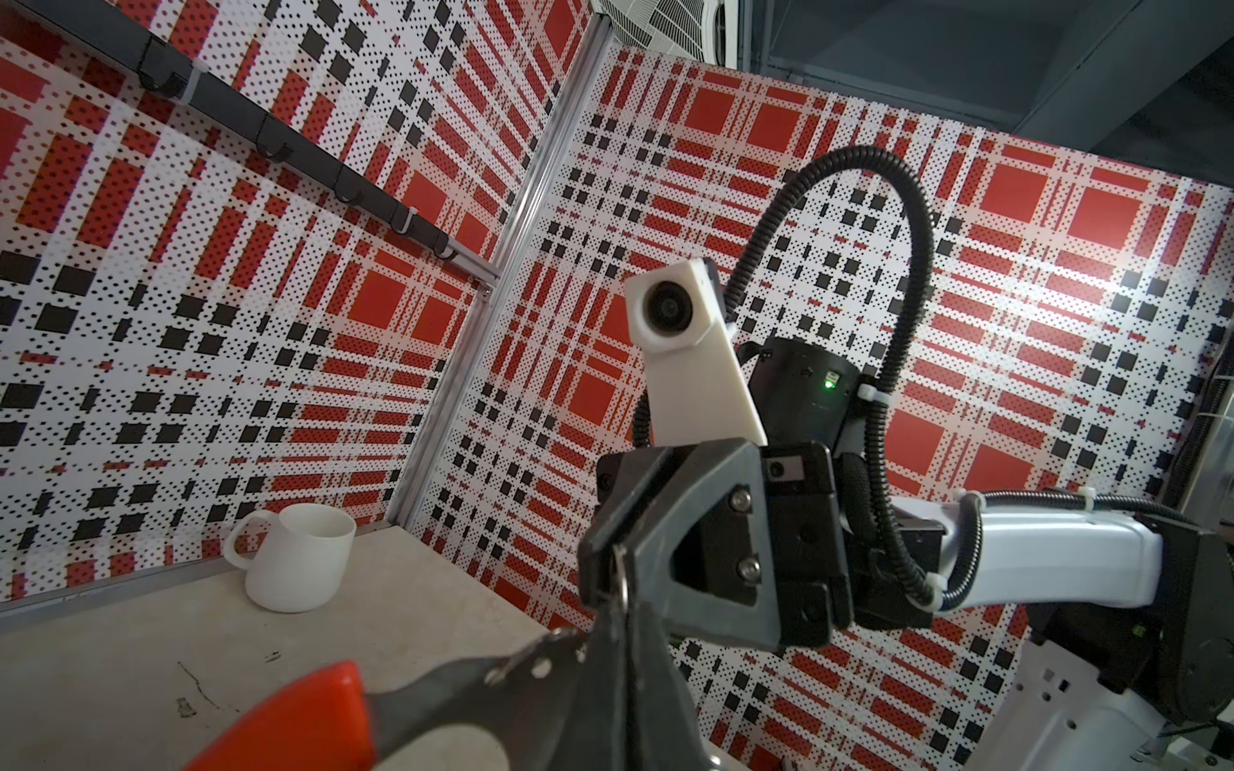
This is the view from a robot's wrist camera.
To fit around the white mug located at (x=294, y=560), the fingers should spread 13.9 centimetres.
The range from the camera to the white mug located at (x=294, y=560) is 48.3 centimetres.
